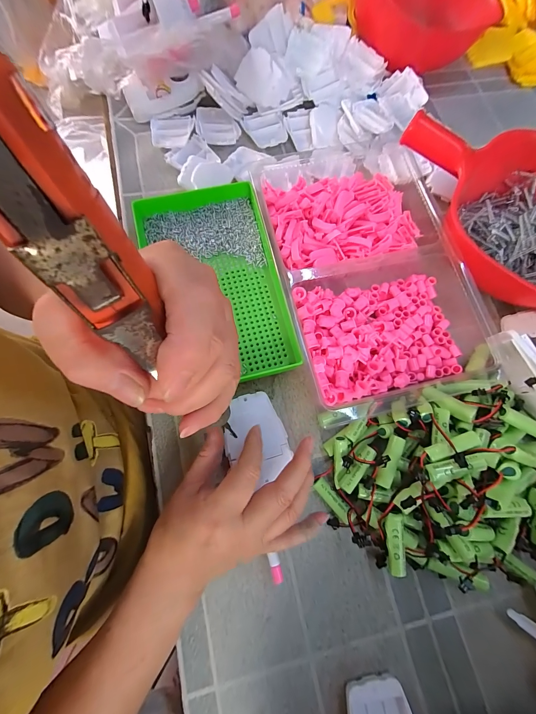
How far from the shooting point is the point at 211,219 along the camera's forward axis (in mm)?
361

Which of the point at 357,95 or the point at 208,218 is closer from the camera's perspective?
the point at 208,218

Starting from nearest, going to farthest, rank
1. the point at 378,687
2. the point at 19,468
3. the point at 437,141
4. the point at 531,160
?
the point at 19,468, the point at 378,687, the point at 437,141, the point at 531,160

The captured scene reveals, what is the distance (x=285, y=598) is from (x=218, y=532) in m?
0.143

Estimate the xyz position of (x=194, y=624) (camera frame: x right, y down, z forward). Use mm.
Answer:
(-70, 254, 266)

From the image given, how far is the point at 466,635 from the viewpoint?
269 mm

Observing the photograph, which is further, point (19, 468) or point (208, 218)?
point (208, 218)

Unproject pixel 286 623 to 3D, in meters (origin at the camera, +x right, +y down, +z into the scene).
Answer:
(0.018, 0.255, 0.268)

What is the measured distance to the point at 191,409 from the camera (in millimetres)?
145

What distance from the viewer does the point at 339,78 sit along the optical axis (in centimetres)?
40.3

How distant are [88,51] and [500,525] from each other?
0.718 m

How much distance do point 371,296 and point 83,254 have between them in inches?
12.82

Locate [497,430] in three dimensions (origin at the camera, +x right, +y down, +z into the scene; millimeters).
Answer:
(231, 74, 283)

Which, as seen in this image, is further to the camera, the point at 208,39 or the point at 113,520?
the point at 208,39

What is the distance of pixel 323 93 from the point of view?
40.5cm

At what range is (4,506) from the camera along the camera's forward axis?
0.168 m

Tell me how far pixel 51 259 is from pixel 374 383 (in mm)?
289

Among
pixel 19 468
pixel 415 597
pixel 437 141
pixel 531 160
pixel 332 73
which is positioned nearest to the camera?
pixel 19 468

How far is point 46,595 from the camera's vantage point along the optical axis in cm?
18.1

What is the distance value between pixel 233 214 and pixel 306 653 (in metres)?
0.479

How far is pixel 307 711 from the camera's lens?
25.3cm

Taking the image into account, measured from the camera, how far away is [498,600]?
0.930ft

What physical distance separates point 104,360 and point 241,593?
28.3 centimetres
